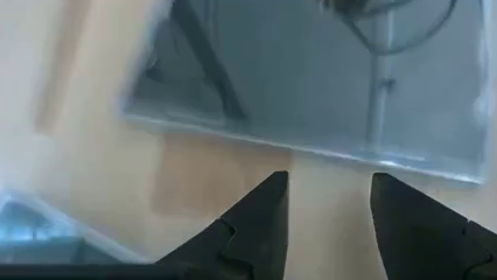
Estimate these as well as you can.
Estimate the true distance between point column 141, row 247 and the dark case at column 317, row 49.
around 8.5 cm

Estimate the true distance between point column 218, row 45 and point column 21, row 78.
around 7.4 cm

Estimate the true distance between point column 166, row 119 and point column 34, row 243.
around 5.4 cm

